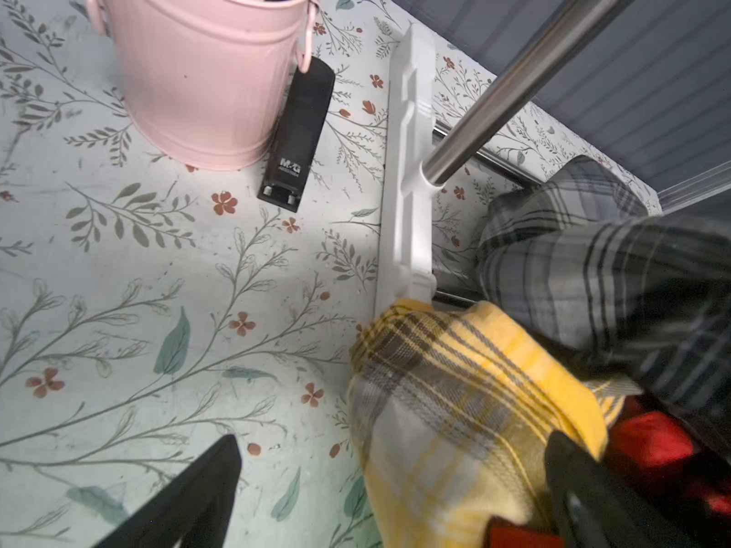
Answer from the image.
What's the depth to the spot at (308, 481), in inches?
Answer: 7.5 in.
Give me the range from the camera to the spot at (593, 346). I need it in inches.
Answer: 5.5 in.
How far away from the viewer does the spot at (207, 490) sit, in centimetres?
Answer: 8.2 cm.
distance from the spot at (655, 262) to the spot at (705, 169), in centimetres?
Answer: 77.1 cm.
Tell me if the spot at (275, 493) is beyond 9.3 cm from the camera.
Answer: Yes.
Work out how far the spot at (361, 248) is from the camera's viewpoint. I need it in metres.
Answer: 0.255 m.
